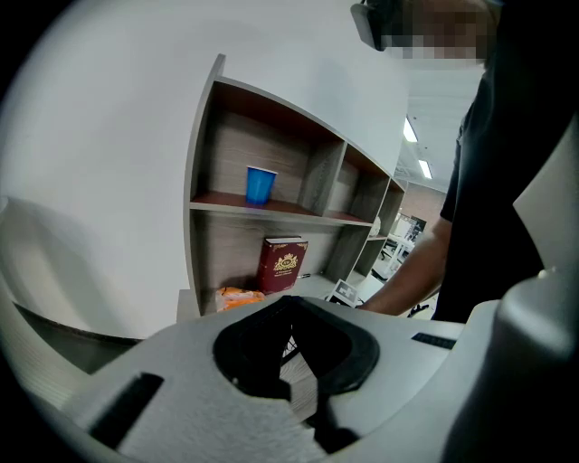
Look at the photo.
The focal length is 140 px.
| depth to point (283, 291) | 52.3 centimeters. |
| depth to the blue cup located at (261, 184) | 27.8 centimeters. |
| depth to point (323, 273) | 72.0 centimeters. |
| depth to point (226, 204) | 23.6 centimeters. |
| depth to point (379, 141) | 52.3 centimeters. |
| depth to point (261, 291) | 46.8 centimeters. |
